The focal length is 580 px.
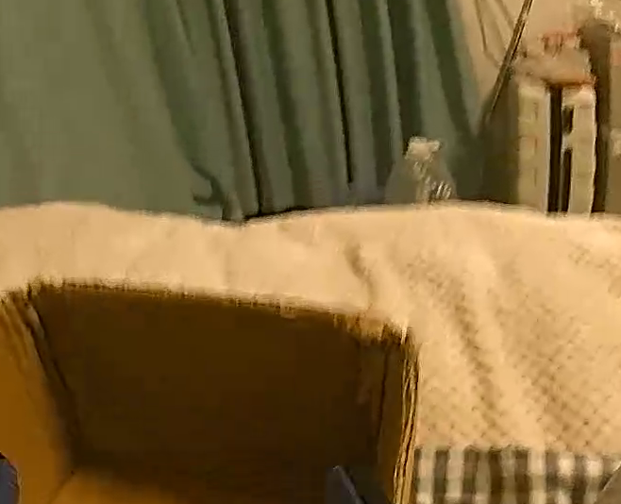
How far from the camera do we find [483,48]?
2043mm

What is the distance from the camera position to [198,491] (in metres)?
0.344

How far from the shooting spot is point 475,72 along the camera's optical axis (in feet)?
6.832

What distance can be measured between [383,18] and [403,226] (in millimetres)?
1758

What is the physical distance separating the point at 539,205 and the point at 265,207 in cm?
119.4

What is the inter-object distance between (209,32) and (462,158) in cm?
109.4

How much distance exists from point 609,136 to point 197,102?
1421 mm

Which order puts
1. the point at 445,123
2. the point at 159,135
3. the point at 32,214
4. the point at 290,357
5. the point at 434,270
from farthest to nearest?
the point at 445,123, the point at 159,135, the point at 32,214, the point at 434,270, the point at 290,357

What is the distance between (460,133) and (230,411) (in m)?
2.020

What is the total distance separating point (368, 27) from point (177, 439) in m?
2.070

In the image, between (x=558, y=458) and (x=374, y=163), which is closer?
(x=558, y=458)

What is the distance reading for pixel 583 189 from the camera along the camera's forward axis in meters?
1.748

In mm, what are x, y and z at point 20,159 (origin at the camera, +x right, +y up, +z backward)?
(-622, 215, -1151)

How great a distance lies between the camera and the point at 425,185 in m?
1.778

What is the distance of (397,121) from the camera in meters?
2.239

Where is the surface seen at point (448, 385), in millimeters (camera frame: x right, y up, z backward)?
(98, -89, -390)

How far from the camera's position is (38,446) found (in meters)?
0.321

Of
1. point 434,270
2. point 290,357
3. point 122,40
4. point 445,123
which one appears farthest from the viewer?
point 445,123

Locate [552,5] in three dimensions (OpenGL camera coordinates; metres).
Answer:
(0.939, 0.911, -1.902)

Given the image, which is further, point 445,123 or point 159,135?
point 445,123

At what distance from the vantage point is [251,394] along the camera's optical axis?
0.305 meters

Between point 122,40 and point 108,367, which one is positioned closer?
point 108,367

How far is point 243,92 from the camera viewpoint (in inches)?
91.89
